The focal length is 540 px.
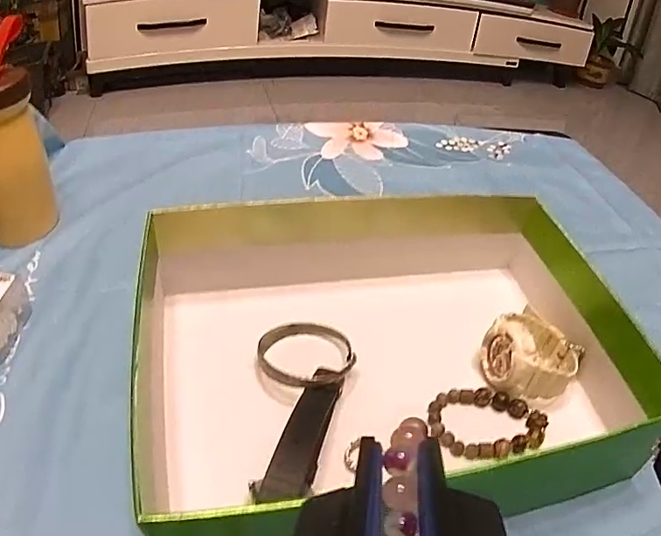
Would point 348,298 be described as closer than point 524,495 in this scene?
No

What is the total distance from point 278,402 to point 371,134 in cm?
37.2

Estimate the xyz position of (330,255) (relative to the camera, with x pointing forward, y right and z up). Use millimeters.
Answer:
(376, 0, 9)

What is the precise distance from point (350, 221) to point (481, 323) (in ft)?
0.389

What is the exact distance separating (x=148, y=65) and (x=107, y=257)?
1546 millimetres

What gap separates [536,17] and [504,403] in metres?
2.104

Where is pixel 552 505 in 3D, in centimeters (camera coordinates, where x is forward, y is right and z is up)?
(26.3, 12.3, -13.4)

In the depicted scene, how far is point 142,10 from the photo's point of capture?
156.1 centimetres

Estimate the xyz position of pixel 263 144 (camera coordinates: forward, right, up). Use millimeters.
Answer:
(551, -71, 129)

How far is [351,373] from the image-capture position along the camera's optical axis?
33.0 centimetres

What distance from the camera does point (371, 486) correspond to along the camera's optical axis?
0.097m

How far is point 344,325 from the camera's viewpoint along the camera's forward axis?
1.183 ft

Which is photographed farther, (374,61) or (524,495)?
(374,61)

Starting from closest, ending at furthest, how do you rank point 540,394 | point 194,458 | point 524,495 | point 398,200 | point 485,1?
1. point 524,495
2. point 194,458
3. point 540,394
4. point 398,200
5. point 485,1

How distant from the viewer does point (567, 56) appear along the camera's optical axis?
208.2cm

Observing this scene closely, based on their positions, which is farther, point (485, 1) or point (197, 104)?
point (485, 1)

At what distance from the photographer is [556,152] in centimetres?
62.3

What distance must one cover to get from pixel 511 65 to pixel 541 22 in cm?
23.5

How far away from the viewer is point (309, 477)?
0.247 m

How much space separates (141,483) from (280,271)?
20.6 centimetres

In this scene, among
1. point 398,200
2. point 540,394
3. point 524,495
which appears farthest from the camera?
point 398,200

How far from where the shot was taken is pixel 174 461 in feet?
0.890

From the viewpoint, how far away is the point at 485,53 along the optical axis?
199.7 centimetres
